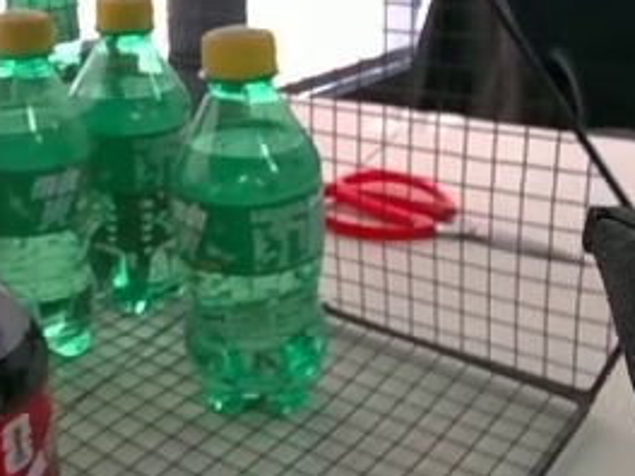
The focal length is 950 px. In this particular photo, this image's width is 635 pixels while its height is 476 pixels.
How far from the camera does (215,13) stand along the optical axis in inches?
27.89

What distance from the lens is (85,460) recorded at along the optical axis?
0.366m

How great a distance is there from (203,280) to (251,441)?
0.068 m

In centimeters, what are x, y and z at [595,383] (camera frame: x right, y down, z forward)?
(11.1, 5.8, 41.1)

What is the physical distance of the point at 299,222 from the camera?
0.366m

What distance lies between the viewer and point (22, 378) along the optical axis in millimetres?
241

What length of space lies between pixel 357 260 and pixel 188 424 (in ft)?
0.570

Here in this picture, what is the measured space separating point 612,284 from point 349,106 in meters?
0.706

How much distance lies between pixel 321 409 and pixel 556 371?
0.109m

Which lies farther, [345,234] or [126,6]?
[345,234]

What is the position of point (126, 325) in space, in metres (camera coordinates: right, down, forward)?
(-0.092, 0.042, 0.454)

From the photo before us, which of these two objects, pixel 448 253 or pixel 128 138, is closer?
pixel 128 138

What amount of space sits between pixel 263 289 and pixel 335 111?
42.3 cm

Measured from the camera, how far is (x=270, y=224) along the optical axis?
14.17 inches

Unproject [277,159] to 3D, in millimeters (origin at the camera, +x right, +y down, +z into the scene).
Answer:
(-15, -29, 358)

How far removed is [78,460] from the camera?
0.366 meters

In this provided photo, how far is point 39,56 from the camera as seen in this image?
14.83 inches

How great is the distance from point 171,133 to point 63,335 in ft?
0.340

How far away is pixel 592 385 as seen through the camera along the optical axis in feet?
1.349

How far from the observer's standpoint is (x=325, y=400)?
41.4cm
